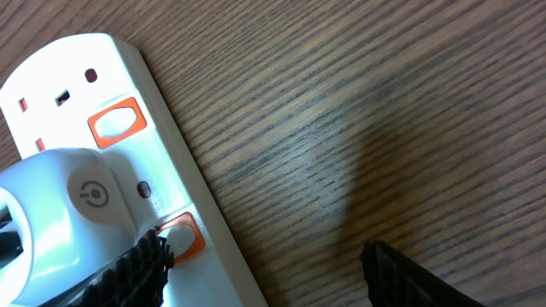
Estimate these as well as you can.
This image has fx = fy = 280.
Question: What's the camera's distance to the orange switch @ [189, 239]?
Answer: 106 mm

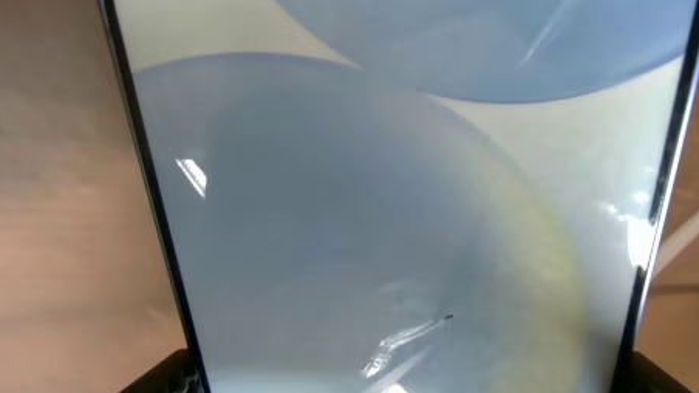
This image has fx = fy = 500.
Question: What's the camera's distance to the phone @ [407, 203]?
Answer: 73 mm

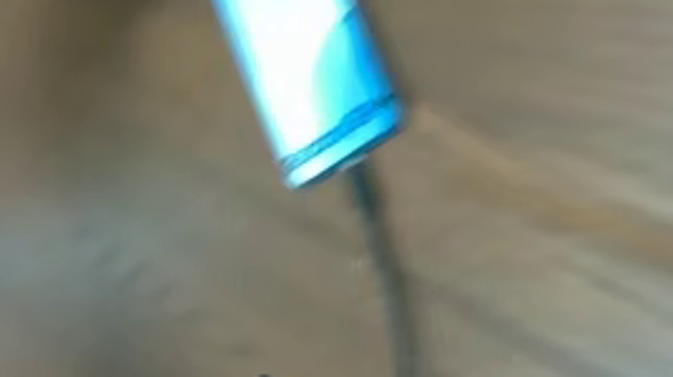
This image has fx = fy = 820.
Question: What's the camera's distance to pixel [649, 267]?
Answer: 290 mm

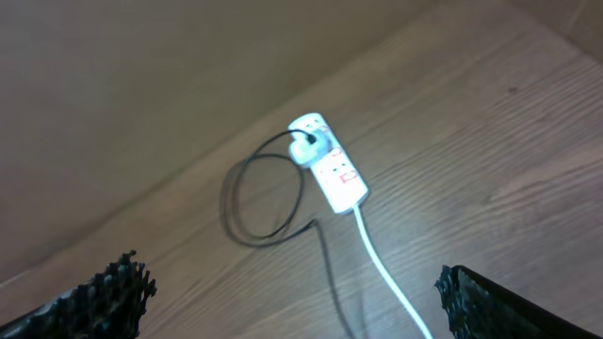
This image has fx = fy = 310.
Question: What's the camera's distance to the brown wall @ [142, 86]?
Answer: 508 mm

